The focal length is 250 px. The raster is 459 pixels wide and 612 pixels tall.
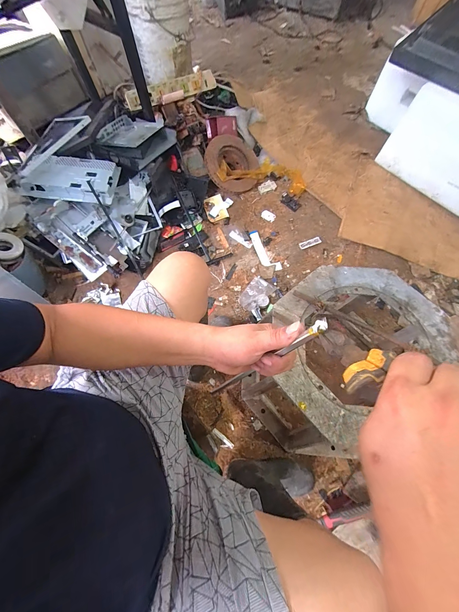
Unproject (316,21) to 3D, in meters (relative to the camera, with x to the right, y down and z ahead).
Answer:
(0.573, -1.873, 1.676)

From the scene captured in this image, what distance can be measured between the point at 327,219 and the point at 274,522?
3.526ft

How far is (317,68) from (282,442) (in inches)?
79.73

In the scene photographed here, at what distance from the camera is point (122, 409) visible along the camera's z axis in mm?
402

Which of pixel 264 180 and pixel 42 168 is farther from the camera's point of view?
pixel 264 180

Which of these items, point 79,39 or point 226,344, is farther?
point 79,39

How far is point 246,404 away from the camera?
0.854m

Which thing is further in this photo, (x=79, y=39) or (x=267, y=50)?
(x=267, y=50)

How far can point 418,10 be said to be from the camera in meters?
1.547

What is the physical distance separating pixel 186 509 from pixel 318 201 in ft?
3.817

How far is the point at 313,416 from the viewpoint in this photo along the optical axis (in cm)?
50.0

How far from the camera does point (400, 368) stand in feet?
0.546

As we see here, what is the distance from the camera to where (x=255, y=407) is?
0.817 m

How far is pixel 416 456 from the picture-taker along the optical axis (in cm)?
13.3

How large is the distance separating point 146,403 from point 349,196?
1.160 m

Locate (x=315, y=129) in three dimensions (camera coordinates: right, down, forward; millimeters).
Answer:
(431, -889, 1281)

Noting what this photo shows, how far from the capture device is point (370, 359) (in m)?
0.194

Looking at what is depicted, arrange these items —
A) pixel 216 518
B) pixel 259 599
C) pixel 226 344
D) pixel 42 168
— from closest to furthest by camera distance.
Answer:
pixel 226 344
pixel 259 599
pixel 216 518
pixel 42 168

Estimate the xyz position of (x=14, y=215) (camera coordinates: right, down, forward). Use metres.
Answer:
(-0.792, -0.332, 0.938)

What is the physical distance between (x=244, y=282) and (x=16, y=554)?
907 millimetres

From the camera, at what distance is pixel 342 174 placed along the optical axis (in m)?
1.158

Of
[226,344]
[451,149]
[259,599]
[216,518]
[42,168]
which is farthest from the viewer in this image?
[451,149]

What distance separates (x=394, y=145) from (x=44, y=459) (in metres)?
1.493
